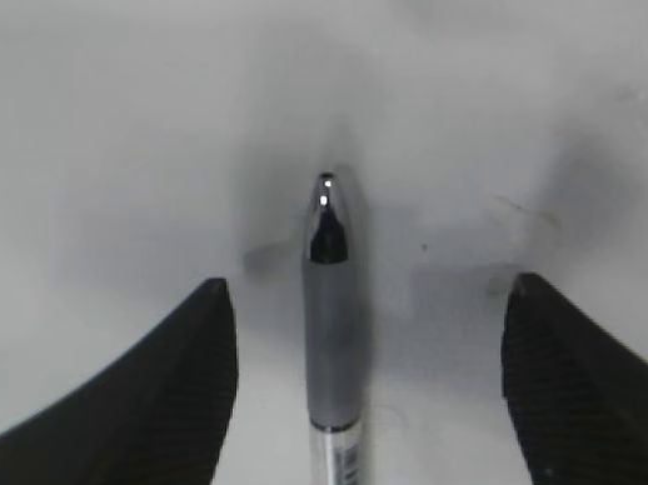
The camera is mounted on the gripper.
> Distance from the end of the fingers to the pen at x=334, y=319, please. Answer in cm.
Around 0.9 cm, I'd say.
